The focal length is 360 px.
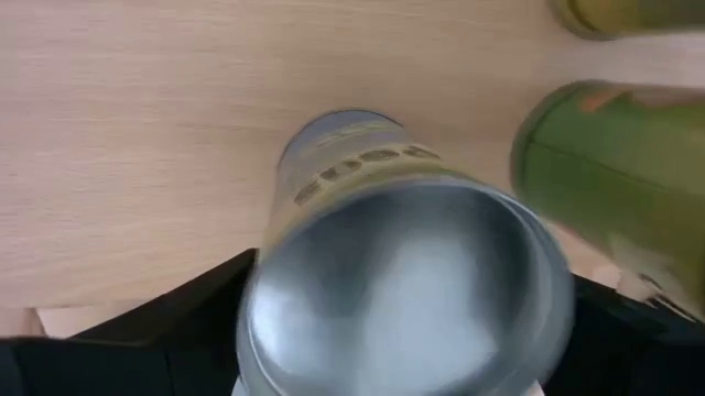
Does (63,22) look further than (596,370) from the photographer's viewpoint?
Yes

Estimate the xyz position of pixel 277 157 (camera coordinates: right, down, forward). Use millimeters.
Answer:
(-31, -19, 154)

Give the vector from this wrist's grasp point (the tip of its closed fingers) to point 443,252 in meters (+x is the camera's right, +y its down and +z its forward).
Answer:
(0.011, -0.007, -0.027)

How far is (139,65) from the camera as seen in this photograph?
0.136 meters

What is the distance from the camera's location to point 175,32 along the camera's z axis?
133 millimetres

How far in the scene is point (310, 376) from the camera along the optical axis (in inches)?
3.30

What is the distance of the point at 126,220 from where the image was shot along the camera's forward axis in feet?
0.511

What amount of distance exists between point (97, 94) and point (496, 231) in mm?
151

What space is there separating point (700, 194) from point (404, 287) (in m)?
0.080

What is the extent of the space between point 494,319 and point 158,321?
73mm

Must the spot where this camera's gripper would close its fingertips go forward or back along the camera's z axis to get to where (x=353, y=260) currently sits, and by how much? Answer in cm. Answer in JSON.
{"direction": "back", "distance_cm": 2.9}

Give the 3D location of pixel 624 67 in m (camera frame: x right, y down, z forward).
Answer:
(0.123, -0.060, 0.158)

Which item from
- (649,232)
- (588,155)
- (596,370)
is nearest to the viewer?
(596,370)

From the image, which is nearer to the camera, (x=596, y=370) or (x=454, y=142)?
(x=596, y=370)

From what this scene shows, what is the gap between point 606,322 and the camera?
0.066 meters

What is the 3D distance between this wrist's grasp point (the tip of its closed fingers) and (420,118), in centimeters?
7.4

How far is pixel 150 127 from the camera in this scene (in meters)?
0.144

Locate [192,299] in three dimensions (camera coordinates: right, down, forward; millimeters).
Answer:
(-32, 20, 71)

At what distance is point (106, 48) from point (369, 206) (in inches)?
4.91

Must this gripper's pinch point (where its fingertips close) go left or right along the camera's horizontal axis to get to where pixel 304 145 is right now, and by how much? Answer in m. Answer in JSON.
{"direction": "left", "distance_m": 0.028}

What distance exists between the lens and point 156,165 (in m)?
0.149

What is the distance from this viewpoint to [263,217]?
16.3cm

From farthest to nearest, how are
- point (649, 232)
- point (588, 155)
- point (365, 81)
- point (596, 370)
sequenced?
1. point (365, 81)
2. point (588, 155)
3. point (649, 232)
4. point (596, 370)

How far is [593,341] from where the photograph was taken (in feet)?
0.226

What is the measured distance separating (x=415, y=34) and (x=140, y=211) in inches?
5.48

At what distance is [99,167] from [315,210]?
0.399ft

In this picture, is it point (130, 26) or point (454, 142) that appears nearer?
point (130, 26)
